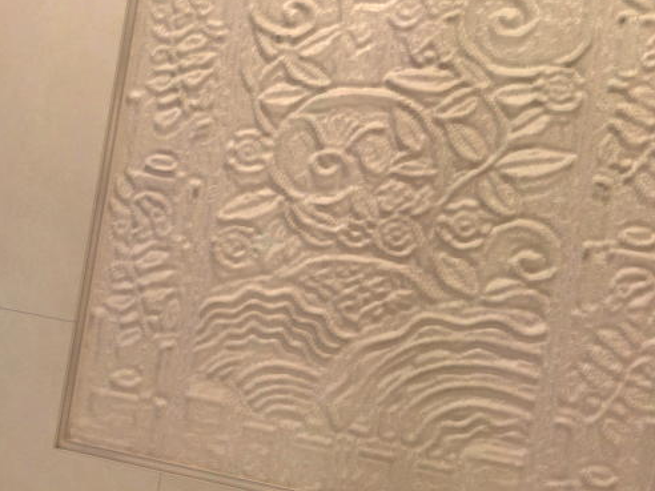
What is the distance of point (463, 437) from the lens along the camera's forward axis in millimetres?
2104

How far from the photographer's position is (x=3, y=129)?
221 centimetres

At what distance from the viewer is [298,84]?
85.1 inches

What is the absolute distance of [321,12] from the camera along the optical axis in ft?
7.09

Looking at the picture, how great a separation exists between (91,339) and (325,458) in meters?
0.49

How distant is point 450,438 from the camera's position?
6.92 ft

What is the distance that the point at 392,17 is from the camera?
2.14 meters

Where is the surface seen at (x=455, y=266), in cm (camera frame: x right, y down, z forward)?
(22, 4, 212)

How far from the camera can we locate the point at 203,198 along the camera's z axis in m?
2.18

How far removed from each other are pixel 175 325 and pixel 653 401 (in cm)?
84

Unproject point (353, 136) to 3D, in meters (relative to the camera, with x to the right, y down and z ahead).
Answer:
(0.05, -0.20, 2.15)

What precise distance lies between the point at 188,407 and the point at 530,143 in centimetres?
78

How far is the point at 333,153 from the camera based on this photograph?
215 centimetres

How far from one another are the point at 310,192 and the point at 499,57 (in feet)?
1.34

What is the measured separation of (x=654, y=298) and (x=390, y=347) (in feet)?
1.47

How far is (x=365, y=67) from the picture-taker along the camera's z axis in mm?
2145

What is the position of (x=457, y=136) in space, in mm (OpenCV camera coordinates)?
(227, -193, 2122)

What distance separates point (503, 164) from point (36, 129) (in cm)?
87
